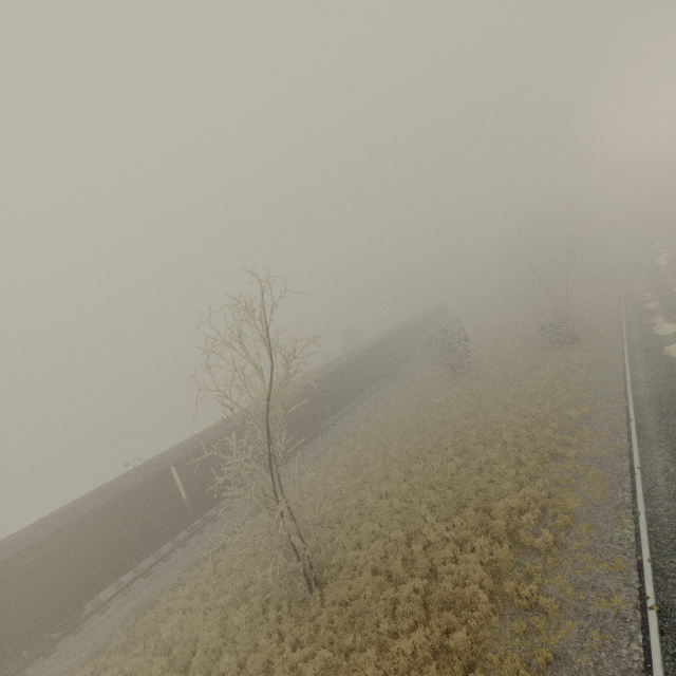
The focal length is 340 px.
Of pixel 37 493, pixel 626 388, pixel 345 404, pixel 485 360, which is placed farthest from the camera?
pixel 37 493

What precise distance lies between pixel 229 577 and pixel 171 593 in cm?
305

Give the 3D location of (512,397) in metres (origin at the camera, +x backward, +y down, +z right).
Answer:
(-24.58, 4.34, 12.71)

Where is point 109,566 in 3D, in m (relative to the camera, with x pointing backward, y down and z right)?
(-16.11, 10.90, -10.90)

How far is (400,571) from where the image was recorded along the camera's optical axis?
1259cm

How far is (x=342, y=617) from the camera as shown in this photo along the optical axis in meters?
11.9

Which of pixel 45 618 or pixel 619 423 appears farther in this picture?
pixel 619 423

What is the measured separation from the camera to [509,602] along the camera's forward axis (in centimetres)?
1059

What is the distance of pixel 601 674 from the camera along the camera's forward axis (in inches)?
322

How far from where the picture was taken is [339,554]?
1462cm

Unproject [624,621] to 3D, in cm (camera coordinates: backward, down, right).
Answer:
(-905, 759, 768)

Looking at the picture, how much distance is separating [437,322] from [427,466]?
109ft

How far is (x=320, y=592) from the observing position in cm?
1359

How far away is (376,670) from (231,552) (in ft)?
34.9

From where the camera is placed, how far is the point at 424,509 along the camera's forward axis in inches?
628

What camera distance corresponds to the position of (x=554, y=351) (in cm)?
3012

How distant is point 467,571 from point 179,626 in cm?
1207

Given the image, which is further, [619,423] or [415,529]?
[619,423]

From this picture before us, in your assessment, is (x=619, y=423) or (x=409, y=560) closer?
(x=409, y=560)

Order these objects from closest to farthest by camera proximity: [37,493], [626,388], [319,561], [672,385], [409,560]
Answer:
[409,560] < [319,561] < [672,385] < [626,388] < [37,493]
